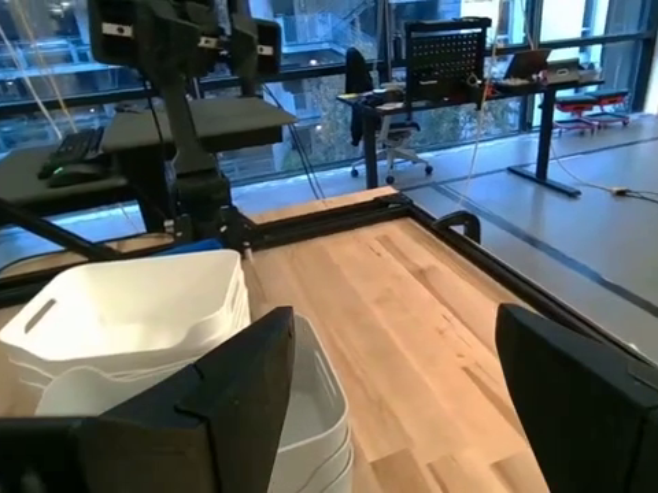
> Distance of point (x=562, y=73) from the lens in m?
2.89 m
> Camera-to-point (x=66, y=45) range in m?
3.11 m
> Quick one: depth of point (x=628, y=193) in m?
3.04 m
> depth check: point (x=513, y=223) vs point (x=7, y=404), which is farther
Point (x=513, y=223)
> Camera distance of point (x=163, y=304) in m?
0.50 m
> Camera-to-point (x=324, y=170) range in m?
3.82 m
